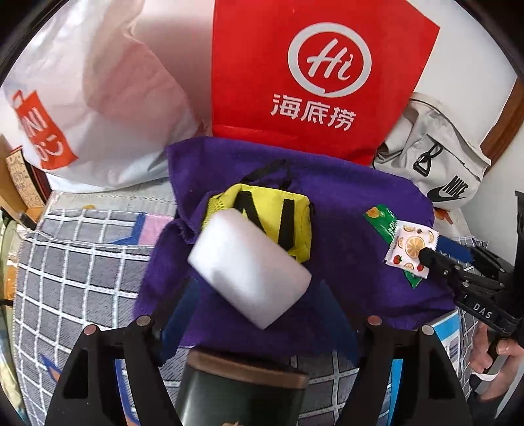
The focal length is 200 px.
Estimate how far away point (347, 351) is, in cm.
6.7
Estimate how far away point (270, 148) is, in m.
0.23
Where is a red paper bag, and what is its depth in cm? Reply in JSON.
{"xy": [310, 76], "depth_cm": 15.0}
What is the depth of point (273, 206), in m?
0.19
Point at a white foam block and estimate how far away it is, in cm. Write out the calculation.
Location: (250, 269)
Edge pixels: (203, 230), (291, 306)
Span in the image = sqrt((291 - 203)^2 + (306 - 230)^2) = 116 px
Actual span: about 8.4 cm
Distance from the camera = focal length * actual span / span in the image = 200 * 8.4 / 116 = 14.5 cm
